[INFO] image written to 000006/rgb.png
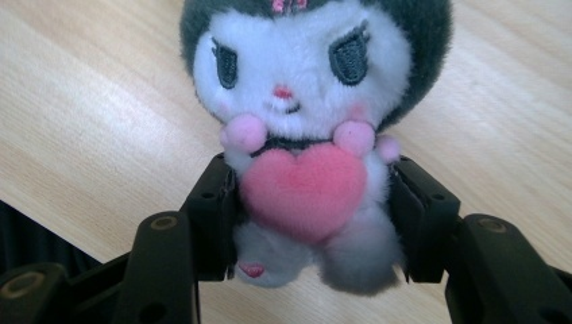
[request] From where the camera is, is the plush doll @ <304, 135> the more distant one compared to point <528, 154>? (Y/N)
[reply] N
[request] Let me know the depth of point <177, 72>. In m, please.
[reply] 0.151 metres
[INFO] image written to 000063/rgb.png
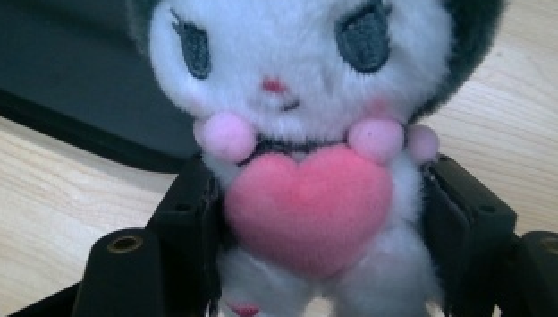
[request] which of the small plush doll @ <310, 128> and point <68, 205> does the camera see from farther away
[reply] Point <68, 205>
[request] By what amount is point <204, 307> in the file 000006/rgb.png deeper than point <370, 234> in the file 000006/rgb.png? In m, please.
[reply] 0.091 metres
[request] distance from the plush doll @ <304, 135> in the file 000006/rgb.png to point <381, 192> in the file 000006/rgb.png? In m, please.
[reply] 0.031 metres
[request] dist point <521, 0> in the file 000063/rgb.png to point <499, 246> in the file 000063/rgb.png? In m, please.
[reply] 0.211 metres
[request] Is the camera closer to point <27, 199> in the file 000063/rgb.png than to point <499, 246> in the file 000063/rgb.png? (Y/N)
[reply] N
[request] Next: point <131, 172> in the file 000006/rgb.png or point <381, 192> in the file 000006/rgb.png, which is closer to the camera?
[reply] Point <381, 192> in the file 000006/rgb.png
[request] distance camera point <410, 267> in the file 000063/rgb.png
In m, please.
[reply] 0.077 metres
